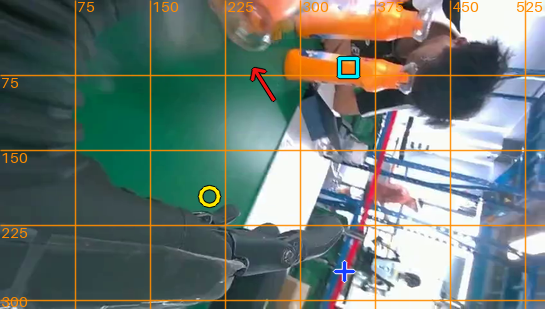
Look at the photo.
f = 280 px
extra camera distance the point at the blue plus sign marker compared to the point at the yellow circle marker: 128 cm
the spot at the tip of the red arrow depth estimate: 57 cm
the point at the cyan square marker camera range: 63 cm
